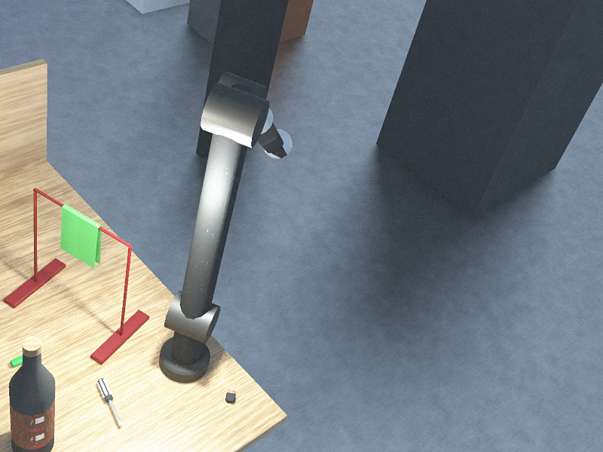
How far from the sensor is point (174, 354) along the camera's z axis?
5.481ft

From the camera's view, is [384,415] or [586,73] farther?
[586,73]

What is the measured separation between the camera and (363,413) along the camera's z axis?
253.4 centimetres

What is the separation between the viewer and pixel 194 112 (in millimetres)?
3464

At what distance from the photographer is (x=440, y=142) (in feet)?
10.871

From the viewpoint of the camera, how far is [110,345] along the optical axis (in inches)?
67.01

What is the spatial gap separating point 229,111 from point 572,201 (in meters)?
2.661

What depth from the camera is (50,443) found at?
149.4 centimetres

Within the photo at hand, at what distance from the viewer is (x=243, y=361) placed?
257.9 cm

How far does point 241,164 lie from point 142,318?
1.867 ft

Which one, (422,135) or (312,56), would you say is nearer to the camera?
(422,135)

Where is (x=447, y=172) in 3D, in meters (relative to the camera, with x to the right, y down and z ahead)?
(0.599, -0.218, 3.347)

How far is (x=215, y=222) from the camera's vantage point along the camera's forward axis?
1421mm

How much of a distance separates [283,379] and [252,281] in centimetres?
41.4

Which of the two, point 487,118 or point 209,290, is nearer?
point 209,290

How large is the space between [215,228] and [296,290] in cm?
144.1

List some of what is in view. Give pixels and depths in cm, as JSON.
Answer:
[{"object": "screwdriver", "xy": [108, 396], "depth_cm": 160.7}]

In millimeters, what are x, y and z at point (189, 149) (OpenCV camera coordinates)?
(-450, -308, 3279)
